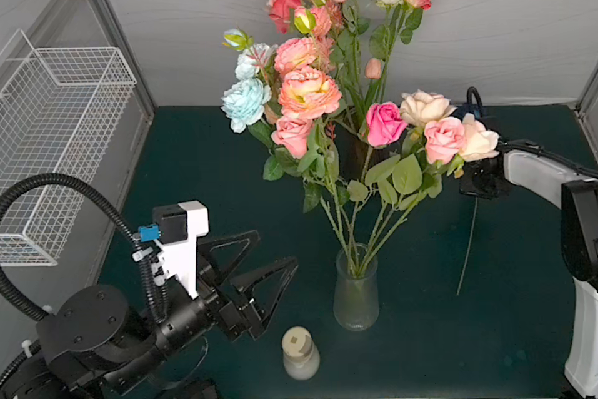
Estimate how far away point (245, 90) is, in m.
0.60
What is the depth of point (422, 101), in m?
0.65
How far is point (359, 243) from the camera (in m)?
0.74
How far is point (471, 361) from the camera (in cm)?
83.4
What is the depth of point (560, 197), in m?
0.60
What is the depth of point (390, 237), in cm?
70.9
